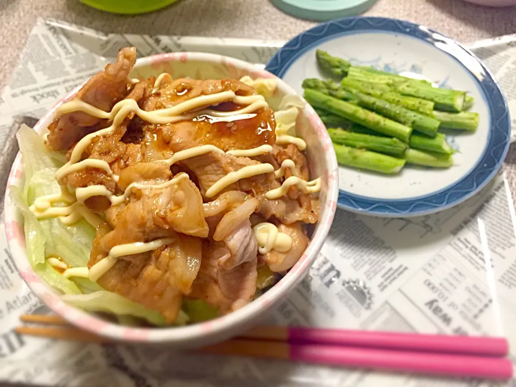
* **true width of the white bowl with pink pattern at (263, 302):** 5.0 inches
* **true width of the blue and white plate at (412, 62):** 5.4 inches
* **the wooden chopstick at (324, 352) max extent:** 8.6 inches
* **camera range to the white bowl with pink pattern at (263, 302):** 9.3 inches
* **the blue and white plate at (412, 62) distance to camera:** 16.4 inches
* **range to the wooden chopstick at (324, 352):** 11.1 inches
